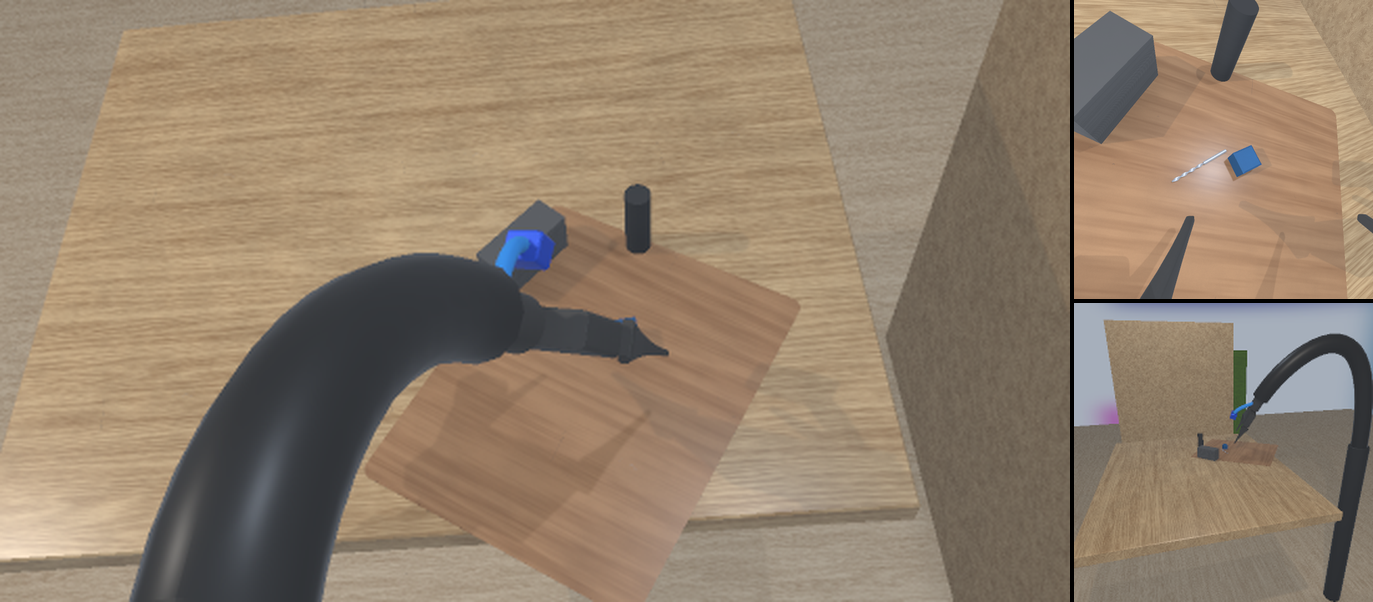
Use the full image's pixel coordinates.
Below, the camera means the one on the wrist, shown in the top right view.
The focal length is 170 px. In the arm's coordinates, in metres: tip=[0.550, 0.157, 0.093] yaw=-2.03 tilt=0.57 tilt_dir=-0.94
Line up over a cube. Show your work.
Cube: at (1244, 160)
Going straight down, the gripper lands at: (1242, 214)
Error right in the image ≈ -0.005 m
Error up in the image ≈ 0.046 m
Image right, in the arm's axes = (cos(yaw), sin(yaw)) = (cos(-2.03), sin(-2.03)) = (-0.443, -0.896)
Image up, in the arm's axes = (-sin(yaw), cos(yaw)) = (0.896, -0.443)
Move = error right × image right + error up × image up = -0.005 × (-0.443, -0.896) + 0.046 × (0.896, -0.443) = (0.043, -0.016) m
Goal = tip + move = (0.550, 0.157) + (0.043, -0.016) = (0.593, 0.141) m
Length of the move = √(0.043² + (-0.016)²) = 0.046 m
Already lined up (within 0.02 m)? 0.046 ≥ 0.02, so no
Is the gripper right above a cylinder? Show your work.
Cylinder: at (1233, 37)
Going straight down, the gripper lands at: (1242, 214)
Error right in the image ≈ -0.025 m
Error up in the image ≈ 0.145 m
Image right, in the arm's axes = (cos(yaw), sin(yaw)) = (cos(-2.03), sin(-2.03)) = (-0.443, -0.896)
Image up, in the arm's axes = (-sin(yaw), cos(yaw)) = (0.896, -0.443)
Move = error right × image right + error up × image up = -0.025 × (-0.443, -0.896) + 0.145 × (0.896, -0.443) = (0.141, -0.042) m
Goal = tip + move = (0.550, 0.157) + (0.141, -0.042) = (0.691, 0.115) m
Length of the move = √(0.141² + (-0.042)²) = 0.147 m
Lined up (within 0.02 m)? 0.147 ≥ 0.02, so no
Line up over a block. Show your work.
Block: at (1096, 77)
Going straight down, the gripper lands at: (1242, 214)
Error right in the image ≈ -0.118 m
Error up in the image ≈ 0.089 m
Image right, in the arm's axes = (cos(yaw), sin(yaw)) = (cos(-2.03), sin(-2.03)) = (-0.443, -0.896)
Image up, in the arm's axes = (-sin(yaw), cos(yaw)) = (0.896, -0.443)
Move = error right × image right + error up × image up = -0.118 × (-0.443, -0.896) + 0.089 × (0.896, -0.443) = (0.132, 0.066) m
Goal = tip + move = (0.550, 0.157) + (0.132, 0.066) = (0.682, 0.223) m
Length of the move = √(0.132² + 0.066²) = 0.148 m
Already lined up (within 0.02 m)? 0.148 ≥ 0.02, so no
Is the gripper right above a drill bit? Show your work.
Drill bit: at (1200, 165)
Going straight down, the gripper lands at: (1242, 214)
Error right in the image ≈ -0.042 m
Error up in the image ≈ 0.044 m
Image right, in the arm's axes = (cos(yaw), sin(yaw)) = (cos(-2.03), sin(-2.03)) = (-0.443, -0.896)
Image up, in the arm's axes = (-sin(yaw), cos(yaw)) = (0.896, -0.443)
Move = error right × image right + error up × image up = -0.042 × (-0.443, -0.896) + 0.044 × (0.896, -0.443) = (0.058, 0.018) m
Goal = tip + move = (0.550, 0.157) + (0.058, 0.018) = (0.608, 0.175) m
Length of the move = √(0.058² + 0.018²) = 0.061 m
Lined up (within 0.02 m)? 0.061 ≥ 0.02, so no
